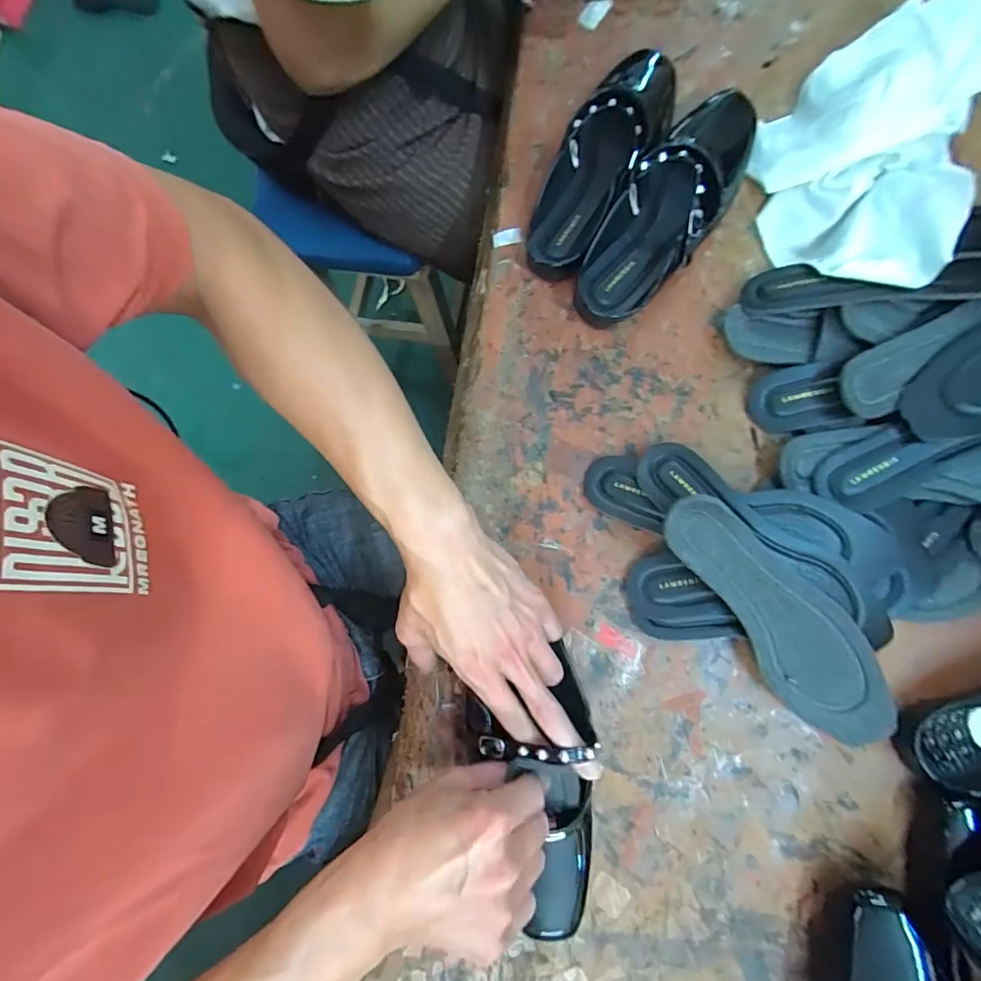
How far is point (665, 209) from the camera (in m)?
0.394
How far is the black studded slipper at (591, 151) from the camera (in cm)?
43.5
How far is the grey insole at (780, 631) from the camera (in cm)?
36.0
